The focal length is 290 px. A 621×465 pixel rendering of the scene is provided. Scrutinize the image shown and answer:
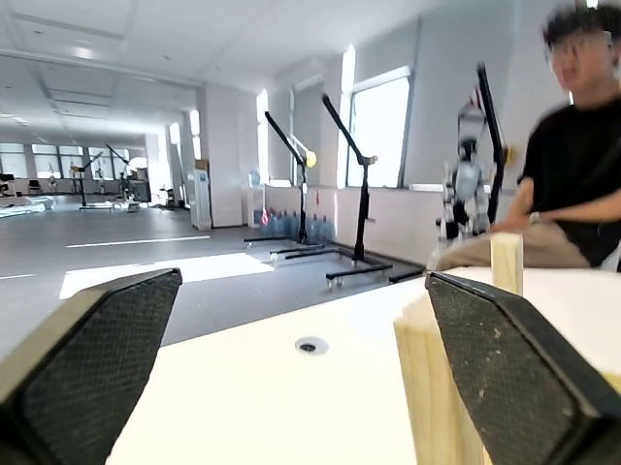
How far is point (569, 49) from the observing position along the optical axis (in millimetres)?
891

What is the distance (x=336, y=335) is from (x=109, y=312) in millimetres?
510

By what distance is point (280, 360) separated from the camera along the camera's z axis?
1.541 feet

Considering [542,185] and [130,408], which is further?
[542,185]

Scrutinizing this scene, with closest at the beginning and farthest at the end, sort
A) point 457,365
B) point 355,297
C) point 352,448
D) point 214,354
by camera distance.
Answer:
point 457,365, point 352,448, point 214,354, point 355,297

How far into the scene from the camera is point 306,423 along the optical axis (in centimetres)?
35.2

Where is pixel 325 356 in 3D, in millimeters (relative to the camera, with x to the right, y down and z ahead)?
(25, 170, 487)

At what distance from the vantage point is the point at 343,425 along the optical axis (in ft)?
1.14

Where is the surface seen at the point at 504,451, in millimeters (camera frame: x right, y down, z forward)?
(40, 41, 60)

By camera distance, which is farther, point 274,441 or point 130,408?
point 274,441

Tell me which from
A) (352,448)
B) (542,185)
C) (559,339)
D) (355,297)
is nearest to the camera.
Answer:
(559,339)

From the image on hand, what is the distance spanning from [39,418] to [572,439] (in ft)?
0.28

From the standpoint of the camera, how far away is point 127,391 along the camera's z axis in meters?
0.07

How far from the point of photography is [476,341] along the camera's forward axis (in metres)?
0.07

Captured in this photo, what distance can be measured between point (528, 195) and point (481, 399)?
1367 millimetres

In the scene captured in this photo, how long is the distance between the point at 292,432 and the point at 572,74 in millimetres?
1283

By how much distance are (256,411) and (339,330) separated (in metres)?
0.24

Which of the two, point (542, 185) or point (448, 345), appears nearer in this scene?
point (448, 345)

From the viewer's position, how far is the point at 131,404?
72mm

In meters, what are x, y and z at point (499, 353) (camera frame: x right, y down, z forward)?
(0.040, 0.021, 0.063)

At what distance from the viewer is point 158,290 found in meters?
0.09

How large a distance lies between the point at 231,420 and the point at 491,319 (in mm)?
369

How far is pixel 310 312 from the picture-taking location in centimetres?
63.7
